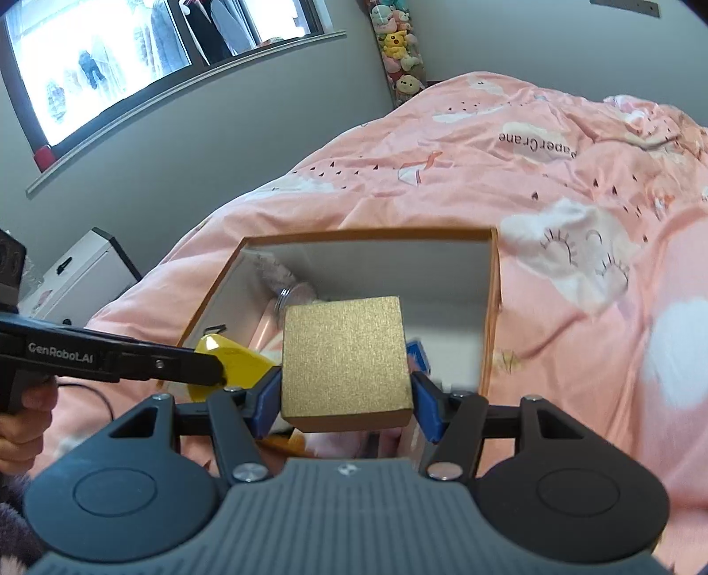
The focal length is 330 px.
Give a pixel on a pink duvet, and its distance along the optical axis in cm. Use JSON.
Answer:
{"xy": [574, 200], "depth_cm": 36.5}

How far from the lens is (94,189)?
3.339ft

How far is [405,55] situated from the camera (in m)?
1.753

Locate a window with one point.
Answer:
(133, 58)

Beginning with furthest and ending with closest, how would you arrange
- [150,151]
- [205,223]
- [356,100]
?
[356,100] → [150,151] → [205,223]

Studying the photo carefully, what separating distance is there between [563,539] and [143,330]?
0.418 meters

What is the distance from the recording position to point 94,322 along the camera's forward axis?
34.5 centimetres

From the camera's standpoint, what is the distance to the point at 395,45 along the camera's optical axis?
5.600 feet

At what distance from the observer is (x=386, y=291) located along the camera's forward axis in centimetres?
40.4

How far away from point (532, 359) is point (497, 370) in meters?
0.041

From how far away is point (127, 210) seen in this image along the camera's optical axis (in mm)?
1160

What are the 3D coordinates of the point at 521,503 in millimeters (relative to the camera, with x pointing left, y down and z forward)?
(-30, 37, 44)

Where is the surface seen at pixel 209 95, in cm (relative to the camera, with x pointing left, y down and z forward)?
(64.9, -94.0, 124.9)

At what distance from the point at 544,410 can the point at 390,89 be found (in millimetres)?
2511

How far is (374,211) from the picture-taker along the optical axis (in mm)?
489

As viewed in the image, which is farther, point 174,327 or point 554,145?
point 554,145

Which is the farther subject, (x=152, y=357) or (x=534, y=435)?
(x=152, y=357)

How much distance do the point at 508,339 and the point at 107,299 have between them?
0.892 meters

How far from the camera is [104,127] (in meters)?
0.958
